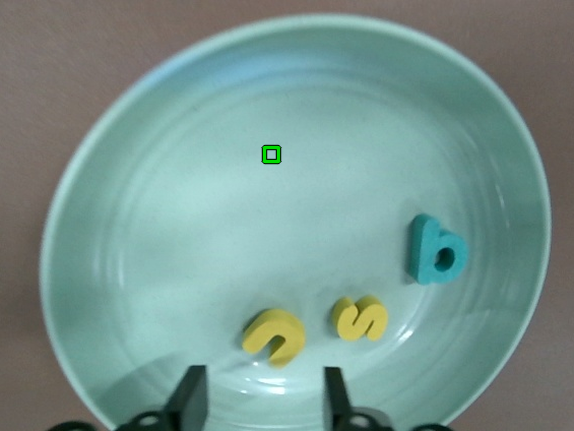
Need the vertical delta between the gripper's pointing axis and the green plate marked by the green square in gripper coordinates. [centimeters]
About 9.6 cm up.
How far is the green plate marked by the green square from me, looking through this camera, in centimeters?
The depth is 15.0 cm.
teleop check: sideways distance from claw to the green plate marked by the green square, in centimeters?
Maybe 0.3 cm to the right.
